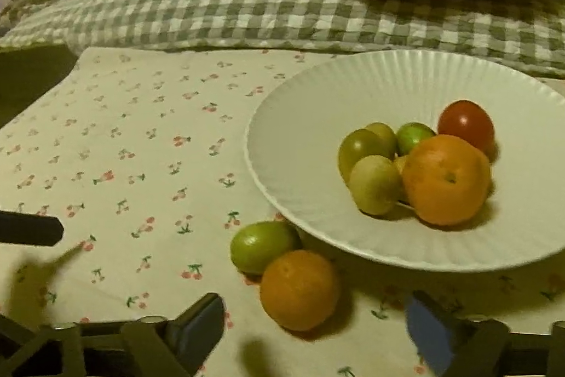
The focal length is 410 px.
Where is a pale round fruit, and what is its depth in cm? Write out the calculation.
Pixel: (375, 184)
Endpoints: (361, 159), (390, 210)
Size in the image = √((390 − 361)² + (210 − 159)²) = 59 px
Physical size ≈ 2.7 cm
Depth = focal length × physical size / size in the image = 410 × 2.7 / 59 = 18.8 cm
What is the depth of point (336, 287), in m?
0.17
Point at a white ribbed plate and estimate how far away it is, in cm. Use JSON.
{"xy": [552, 175], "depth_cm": 20.6}
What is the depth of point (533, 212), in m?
0.19
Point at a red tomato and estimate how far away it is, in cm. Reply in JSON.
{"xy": [463, 120], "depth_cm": 22.9}
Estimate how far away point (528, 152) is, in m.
0.23
